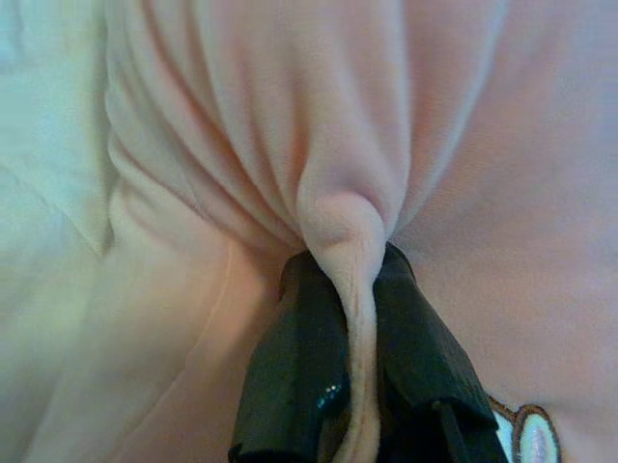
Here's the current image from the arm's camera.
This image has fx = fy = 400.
how far away is the spot at pixel (x=598, y=412) from the spot at pixel (x=382, y=425)
Report lengths in centimeters. Roughly is fine. Reply in plain English. Answer: It's about 7 cm.
Is the spot at pixel (x=219, y=190) more than 20 cm from where the picture was taken? Yes or no? Answer: No
Out of the spot at pixel (x=382, y=425) and the spot at pixel (x=598, y=412), which is closer in? Reply in plain English. Answer: The nearer one is the spot at pixel (x=382, y=425).
In three-dimensional space, how far apart are the spot at pixel (x=219, y=190) and the spot at pixel (x=568, y=239)? Report lengths in centimeters. Roughly is fine. Reply in plain English. Answer: I get 8 cm.
